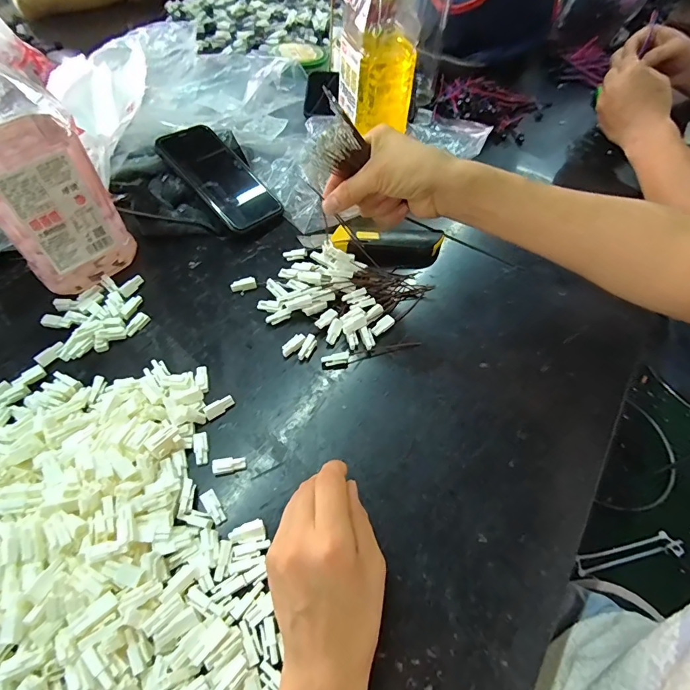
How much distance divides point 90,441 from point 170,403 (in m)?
0.062

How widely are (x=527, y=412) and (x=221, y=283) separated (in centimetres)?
32.8

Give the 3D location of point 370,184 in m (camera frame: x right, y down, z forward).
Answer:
(0.021, -0.132, 0.343)

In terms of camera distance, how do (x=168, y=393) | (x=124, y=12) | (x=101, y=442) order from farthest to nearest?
(x=124, y=12) > (x=168, y=393) > (x=101, y=442)

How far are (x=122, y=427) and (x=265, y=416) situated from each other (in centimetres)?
11.0

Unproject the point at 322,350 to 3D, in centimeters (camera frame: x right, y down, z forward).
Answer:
(-2.1, 0.5, 39.8)

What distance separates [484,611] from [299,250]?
1.196ft

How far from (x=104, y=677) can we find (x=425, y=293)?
0.388 m

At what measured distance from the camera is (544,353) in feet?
1.312

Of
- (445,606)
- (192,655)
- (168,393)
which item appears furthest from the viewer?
(168,393)

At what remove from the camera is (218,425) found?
0.351 metres

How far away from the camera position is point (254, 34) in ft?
2.581

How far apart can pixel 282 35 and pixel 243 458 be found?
80.7cm

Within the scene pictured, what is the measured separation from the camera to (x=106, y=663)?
24.0 cm

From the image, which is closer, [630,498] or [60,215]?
[60,215]

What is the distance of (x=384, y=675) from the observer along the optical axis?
0.262 metres

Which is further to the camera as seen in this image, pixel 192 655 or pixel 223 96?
pixel 223 96

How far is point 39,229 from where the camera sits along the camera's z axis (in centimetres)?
36.0

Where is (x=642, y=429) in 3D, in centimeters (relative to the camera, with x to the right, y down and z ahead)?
(87.2, 24.7, 121.5)

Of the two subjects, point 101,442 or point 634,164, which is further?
point 634,164

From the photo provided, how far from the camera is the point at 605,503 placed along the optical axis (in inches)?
41.70

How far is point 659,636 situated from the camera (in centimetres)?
27.5

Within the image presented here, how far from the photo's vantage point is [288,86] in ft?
2.219
